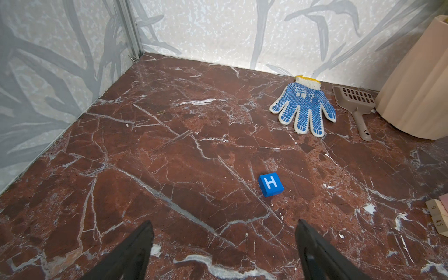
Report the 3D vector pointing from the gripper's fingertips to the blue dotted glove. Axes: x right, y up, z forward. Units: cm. (21.3, 14.8, 31.7)
